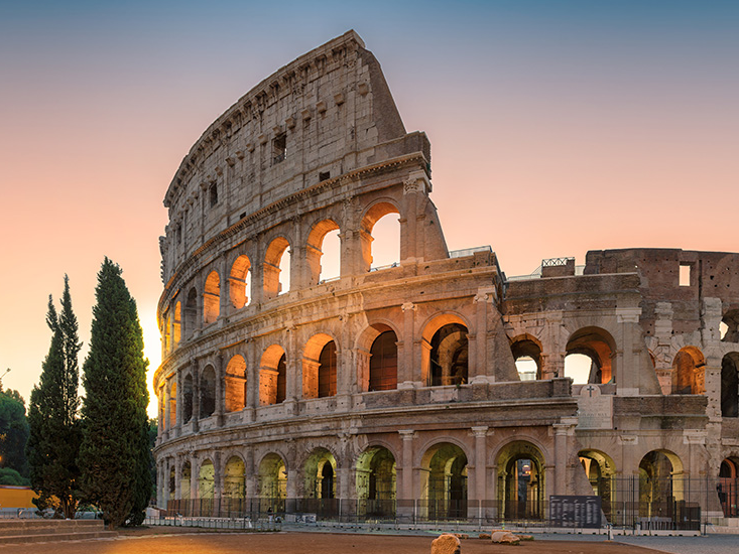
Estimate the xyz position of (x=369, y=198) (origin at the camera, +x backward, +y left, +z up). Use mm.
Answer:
(-29297, 2, 3017)

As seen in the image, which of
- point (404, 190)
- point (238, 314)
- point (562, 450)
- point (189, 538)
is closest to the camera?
point (189, 538)

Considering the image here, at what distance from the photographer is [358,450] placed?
27093 mm

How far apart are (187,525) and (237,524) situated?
9.52ft

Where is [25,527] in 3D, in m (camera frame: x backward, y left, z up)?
(-18.46, 8.37, -6.10)

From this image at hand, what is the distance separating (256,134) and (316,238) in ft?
21.9

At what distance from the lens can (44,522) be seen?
1910 cm

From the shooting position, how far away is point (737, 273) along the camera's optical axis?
32.7 m

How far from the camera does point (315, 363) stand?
30181 millimetres

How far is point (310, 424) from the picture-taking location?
28509 mm

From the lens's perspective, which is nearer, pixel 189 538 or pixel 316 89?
pixel 189 538

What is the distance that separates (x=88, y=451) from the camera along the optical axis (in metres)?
21.5

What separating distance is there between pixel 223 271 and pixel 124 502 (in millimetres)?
14953

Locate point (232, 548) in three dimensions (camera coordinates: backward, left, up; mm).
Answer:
(-16178, 2925, -5793)

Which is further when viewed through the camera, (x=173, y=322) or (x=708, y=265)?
(x=173, y=322)

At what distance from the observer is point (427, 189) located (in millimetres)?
28460

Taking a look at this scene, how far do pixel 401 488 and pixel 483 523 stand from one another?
10.4 ft

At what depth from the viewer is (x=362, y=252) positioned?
29.3m

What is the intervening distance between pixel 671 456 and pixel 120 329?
64.1 feet

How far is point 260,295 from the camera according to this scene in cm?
3230

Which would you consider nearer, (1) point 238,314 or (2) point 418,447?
(2) point 418,447

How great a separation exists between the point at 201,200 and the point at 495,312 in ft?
62.1

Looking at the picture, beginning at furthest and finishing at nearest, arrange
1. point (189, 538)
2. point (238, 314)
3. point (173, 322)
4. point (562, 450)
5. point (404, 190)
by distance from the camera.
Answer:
point (173, 322) → point (238, 314) → point (404, 190) → point (562, 450) → point (189, 538)
